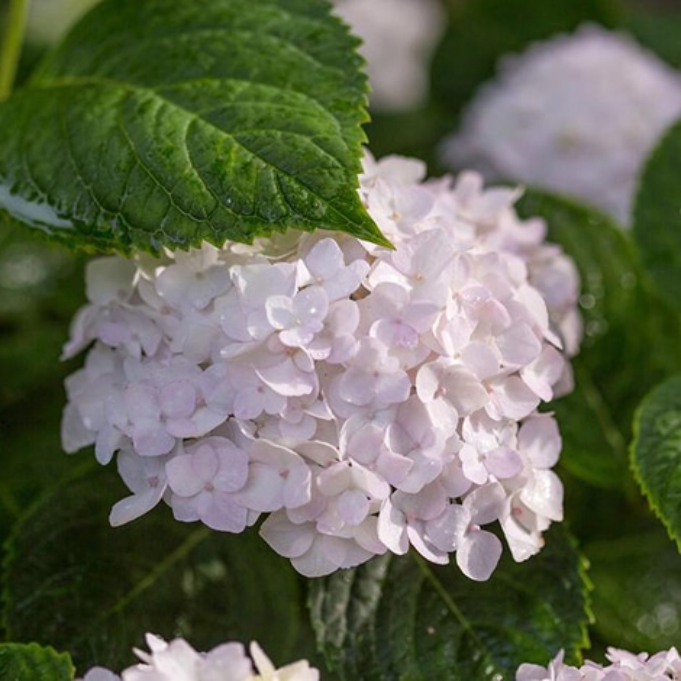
the pink-tinged petal at (287, 380) depth - 0.60 metres
d(pixel (315, 329), the pink-tinged petal at (287, 380)) - 0.02 metres
pixel (93, 420) distance from lens - 0.64 metres
distance between pixel (145, 391) and pixel (193, 577) - 0.11 metres
pixel (315, 329) depth value - 0.60 metres
pixel (145, 391) depth (from camera) - 0.62 metres
pixel (193, 577) camera range - 0.70 metres
